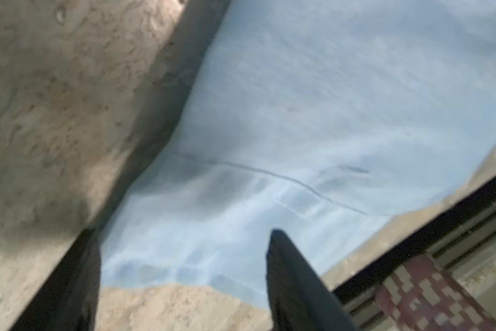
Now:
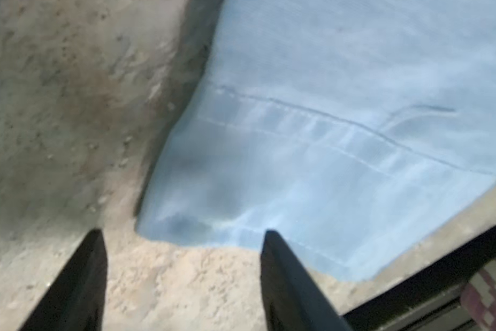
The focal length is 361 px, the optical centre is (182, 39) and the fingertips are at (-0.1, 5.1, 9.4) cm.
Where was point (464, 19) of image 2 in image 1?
[386, 107]
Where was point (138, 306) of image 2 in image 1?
out of view
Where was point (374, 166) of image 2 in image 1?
[301, 214]
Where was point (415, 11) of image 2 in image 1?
[351, 99]
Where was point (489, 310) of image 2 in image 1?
[397, 307]
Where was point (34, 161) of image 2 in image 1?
[28, 232]
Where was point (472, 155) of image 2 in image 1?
[376, 204]
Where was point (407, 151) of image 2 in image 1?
[329, 202]
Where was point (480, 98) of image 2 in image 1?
[389, 163]
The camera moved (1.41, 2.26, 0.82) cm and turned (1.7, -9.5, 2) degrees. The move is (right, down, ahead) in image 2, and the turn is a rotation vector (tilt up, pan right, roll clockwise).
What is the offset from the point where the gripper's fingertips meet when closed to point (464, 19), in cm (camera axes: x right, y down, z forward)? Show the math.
Same point in image 1: (386, 107)
Lens distortion: small
Corrected for the turn = (386, 107) rotated by (-1.7, 9.5, -2) degrees = (479, 118)
Parallax in y = 118 − 19 = 99 px
Pixels from centre = 118 − 39 = 79 px
Depth = (focal length × move down − pixels from centre × move ahead) ÷ parallax = (361 × 2.26 − 79 × 0.82) ÷ 99 = (815.86 − 64.78) ÷ 99 = 751.08 ÷ 99 = 7.6 cm
Right of the camera = (x − centre x) × depth ÷ focal length = (464 − 182) × 7.6 ÷ 361 = 5.9 cm
Down from the camera = (y − centre y) × depth ÷ focal length = (19 − 39) × 7.6 ÷ 361 = -0.4 cm
Offset = (right, down, depth) − fingertips = (5.9, -0.4, 7.6) − (-0.1, 5.1, 9.4) = (6.0, -5.5, -1.8) cm
Between the fingers? no
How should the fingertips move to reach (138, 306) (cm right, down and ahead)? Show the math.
Same point in image 1: out of view, so can't triangulate
Estimated depth ≈ 12.0 cm
Right of the camera ≈ -1.4 cm
Down from the camera ≈ 8.3 cm
Offset = (right, down, depth) − fingertips = (-1.4, 8.3, 12.0) − (-0.1, 5.1, 9.4) = (-1.3, 3.2, 2.6) cm
Between the fingers? no
